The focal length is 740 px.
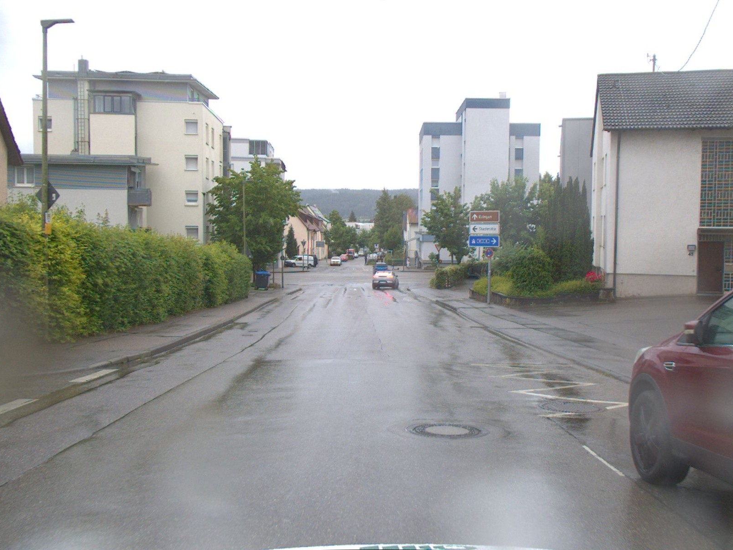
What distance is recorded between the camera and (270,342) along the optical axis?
17153 mm

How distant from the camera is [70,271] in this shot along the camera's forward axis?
1549 cm

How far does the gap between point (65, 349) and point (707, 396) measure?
508 inches

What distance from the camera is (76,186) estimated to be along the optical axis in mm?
52164

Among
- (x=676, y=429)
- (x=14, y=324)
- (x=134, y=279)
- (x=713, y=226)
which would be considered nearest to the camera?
(x=676, y=429)

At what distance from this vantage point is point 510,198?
7407 centimetres

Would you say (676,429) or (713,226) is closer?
(676,429)

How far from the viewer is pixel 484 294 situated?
37830 millimetres

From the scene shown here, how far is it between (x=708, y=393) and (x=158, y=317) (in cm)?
1863

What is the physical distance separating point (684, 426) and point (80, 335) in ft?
46.6

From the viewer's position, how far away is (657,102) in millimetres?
32241

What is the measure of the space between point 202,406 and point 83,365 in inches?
186

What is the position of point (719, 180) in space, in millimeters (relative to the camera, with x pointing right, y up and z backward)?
(14568, 3701, -30232)

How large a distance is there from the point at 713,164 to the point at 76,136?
4751cm

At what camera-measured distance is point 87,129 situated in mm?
58656

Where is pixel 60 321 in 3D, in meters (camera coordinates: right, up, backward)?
(-6.31, -0.91, -15.38)

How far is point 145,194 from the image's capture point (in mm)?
52615

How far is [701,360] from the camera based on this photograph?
4984mm

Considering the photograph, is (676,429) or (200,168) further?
(200,168)

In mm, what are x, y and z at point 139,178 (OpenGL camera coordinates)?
(-17300, 7003, -56680)

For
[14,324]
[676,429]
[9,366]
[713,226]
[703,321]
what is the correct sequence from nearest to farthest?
[703,321] → [676,429] → [9,366] → [14,324] → [713,226]

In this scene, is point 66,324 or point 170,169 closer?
point 66,324

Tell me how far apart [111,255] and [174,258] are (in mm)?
5775
